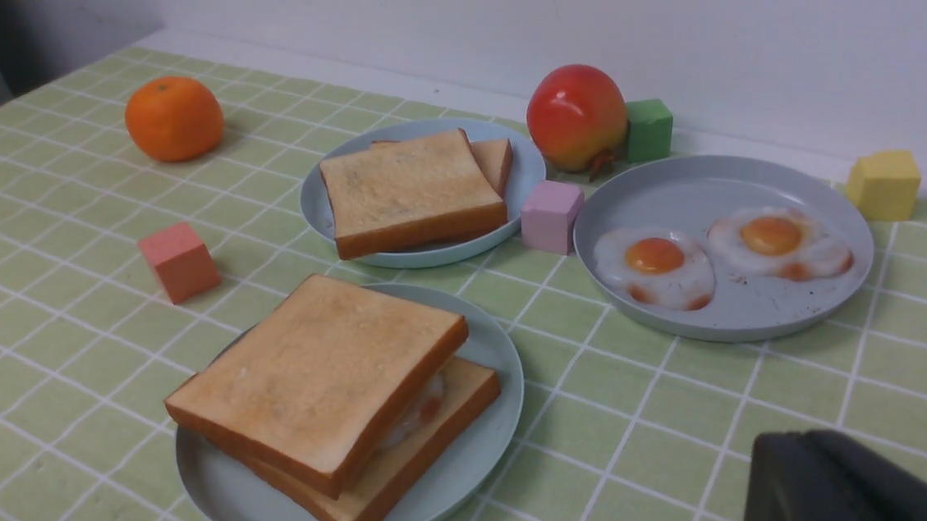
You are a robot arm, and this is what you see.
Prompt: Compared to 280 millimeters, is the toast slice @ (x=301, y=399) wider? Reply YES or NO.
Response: NO

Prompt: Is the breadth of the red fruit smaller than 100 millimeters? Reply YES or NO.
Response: YES

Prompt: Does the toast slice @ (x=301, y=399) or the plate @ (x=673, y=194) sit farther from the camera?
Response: the plate

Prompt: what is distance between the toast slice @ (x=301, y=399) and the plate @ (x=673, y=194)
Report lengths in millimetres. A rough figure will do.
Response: 315 millimeters

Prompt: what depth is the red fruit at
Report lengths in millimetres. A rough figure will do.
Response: 537 millimeters

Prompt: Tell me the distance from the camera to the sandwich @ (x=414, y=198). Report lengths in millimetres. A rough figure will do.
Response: 518 millimeters

